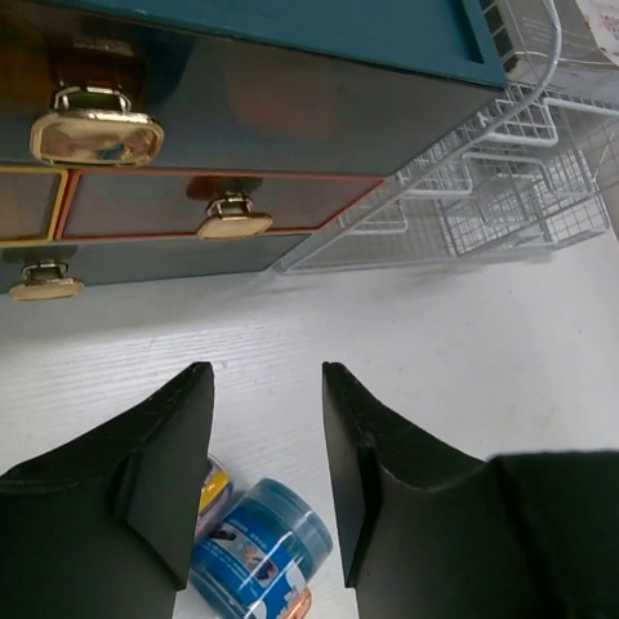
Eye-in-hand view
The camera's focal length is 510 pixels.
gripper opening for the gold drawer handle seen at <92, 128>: 25 millimeters.
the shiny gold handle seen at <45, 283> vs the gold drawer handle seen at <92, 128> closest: The gold drawer handle.
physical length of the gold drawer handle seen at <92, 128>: 36 millimeters.
